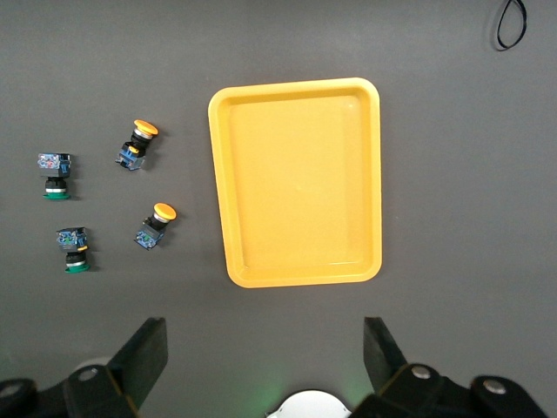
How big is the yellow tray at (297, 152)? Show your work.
True size ≈ 33.3 cm
Opposite edges: (292, 83), (305, 284)
Size in pixels = sqrt((305 - 292)^2 + (284 - 83)^2) = 201 px
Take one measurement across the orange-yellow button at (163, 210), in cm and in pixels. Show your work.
True size ≈ 4.1 cm
Opposite edges: (155, 204), (175, 218)
Size in pixels = sqrt((175 - 155)^2 + (218 - 204)^2) = 24 px
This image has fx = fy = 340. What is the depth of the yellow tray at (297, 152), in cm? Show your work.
Distance = focal length * true size / size in pixels = 340 * 33.3 / 201 = 56.3 cm
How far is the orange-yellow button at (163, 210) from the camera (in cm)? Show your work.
Distance = focal length * true size / size in pixels = 340 * 4.1 / 24 = 58.1 cm
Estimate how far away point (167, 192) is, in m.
0.588
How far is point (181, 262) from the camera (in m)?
0.618
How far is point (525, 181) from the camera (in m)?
0.559
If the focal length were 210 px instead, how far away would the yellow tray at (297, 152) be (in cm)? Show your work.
Distance = focal length * true size / size in pixels = 210 * 33.3 / 201 = 34.8 cm
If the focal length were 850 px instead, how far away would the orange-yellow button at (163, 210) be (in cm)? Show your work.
Distance = focal length * true size / size in pixels = 850 * 4.1 / 24 = 145.2 cm
